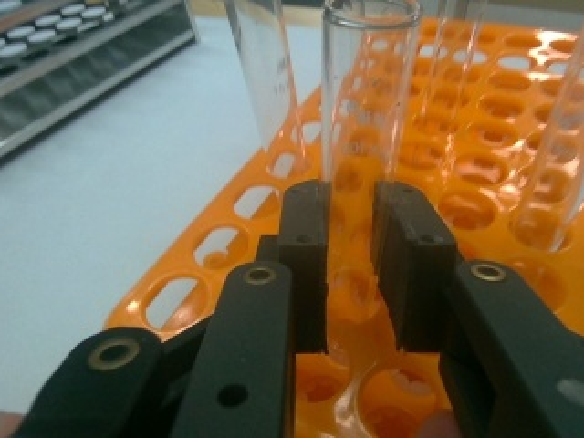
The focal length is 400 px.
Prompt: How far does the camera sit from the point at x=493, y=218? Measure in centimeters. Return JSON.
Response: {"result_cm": 12.4}

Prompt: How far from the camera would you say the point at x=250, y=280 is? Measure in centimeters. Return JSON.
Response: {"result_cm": 7.4}

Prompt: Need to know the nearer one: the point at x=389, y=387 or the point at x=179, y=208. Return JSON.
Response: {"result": "point at x=389, y=387"}

